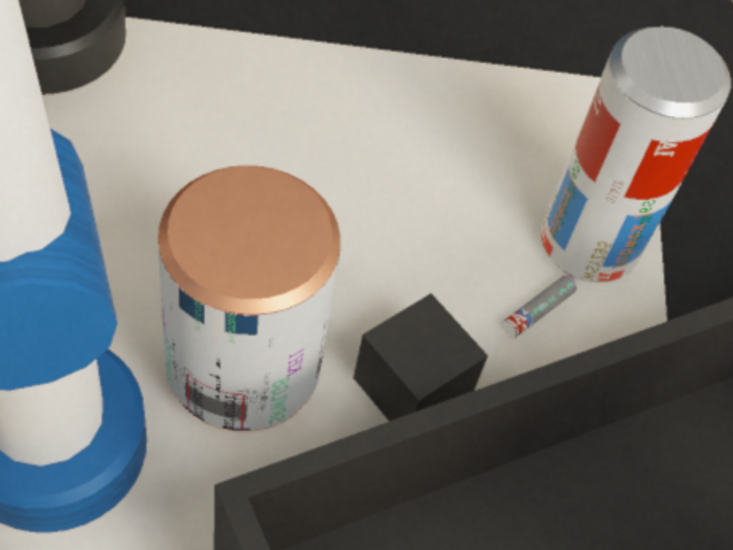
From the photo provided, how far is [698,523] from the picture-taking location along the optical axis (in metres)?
0.545

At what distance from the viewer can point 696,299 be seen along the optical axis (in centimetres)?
62.0

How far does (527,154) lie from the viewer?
66.2cm

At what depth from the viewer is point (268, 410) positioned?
530 mm

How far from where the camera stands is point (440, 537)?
0.526 meters

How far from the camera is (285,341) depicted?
1.586 feet

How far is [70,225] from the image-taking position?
1.279ft

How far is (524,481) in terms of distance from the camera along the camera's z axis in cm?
54.6
